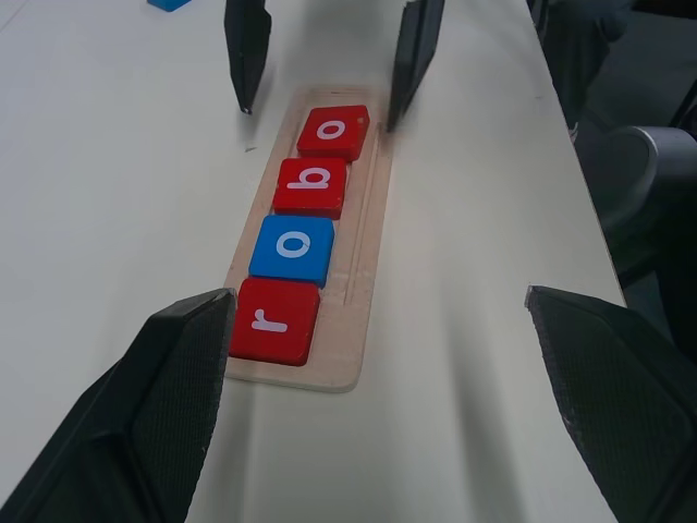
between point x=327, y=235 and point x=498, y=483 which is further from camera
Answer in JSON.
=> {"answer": "point x=327, y=235"}
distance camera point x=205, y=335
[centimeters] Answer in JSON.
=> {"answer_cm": 8.5}
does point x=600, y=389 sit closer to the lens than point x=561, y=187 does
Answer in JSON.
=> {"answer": true}
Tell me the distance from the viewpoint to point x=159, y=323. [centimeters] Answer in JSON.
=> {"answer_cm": 7.7}
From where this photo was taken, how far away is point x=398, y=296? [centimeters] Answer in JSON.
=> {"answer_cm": 16.8}
